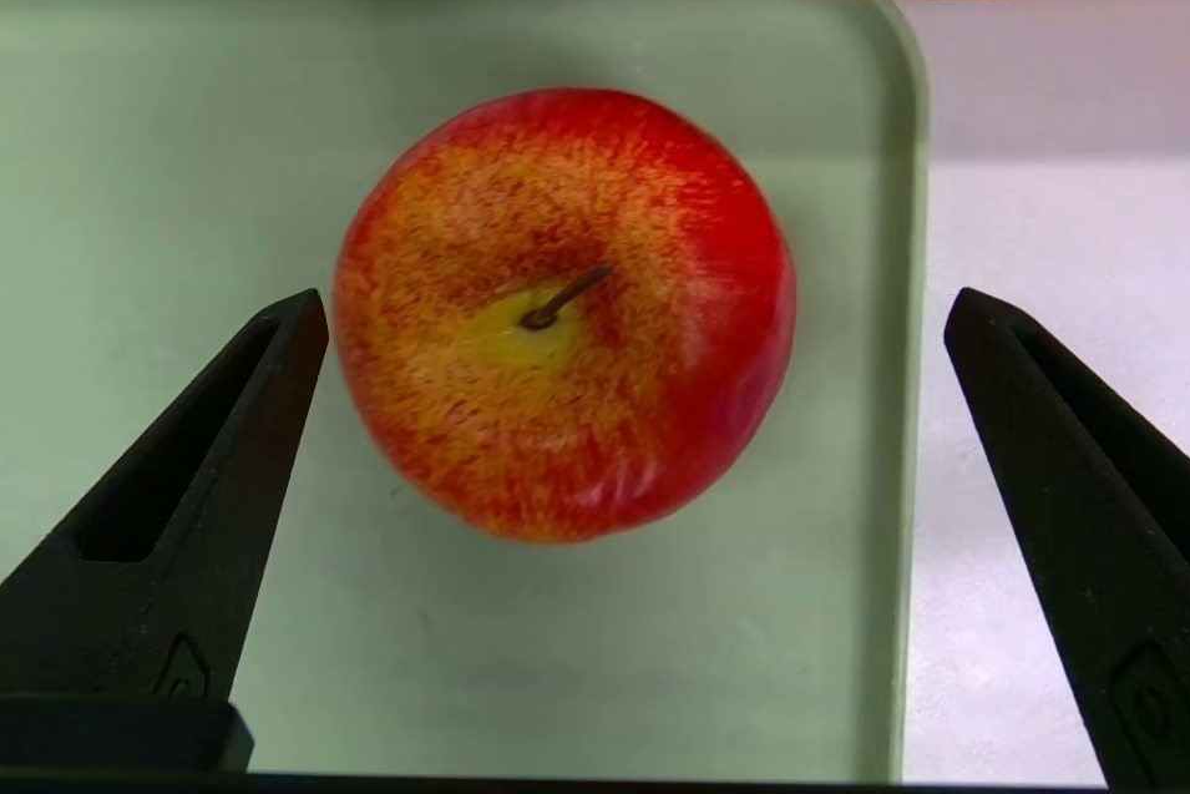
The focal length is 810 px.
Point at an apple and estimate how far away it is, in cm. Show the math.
Pixel: (565, 272)
Edge pixels: (370, 430), (761, 195)
Size in the image = √((761 - 370)² + (430 - 195)²) = 456 px
True size ≈ 7.1 cm
Depth = focal length × true size / size in the image = 810 × 7.1 / 456 = 12.6 cm
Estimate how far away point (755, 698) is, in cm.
18.7
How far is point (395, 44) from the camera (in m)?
0.190
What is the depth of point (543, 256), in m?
0.120
